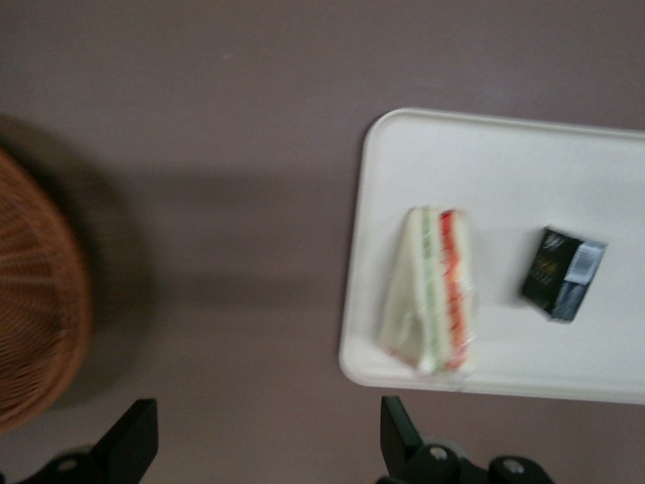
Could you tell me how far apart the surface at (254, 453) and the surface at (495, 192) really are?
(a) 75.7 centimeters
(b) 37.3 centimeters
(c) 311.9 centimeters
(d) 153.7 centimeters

b

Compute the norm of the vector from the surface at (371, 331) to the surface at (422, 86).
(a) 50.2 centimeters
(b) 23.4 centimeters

b

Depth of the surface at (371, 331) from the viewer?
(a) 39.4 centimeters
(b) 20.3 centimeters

a

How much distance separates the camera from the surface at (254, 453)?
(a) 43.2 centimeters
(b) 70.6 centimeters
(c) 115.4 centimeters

a

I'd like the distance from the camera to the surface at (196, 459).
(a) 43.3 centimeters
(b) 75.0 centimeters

a

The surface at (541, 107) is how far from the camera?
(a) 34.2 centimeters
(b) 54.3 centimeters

a

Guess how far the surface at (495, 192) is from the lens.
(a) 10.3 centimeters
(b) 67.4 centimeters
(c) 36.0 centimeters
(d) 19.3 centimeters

c

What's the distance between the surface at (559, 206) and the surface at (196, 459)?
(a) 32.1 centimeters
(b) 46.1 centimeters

b

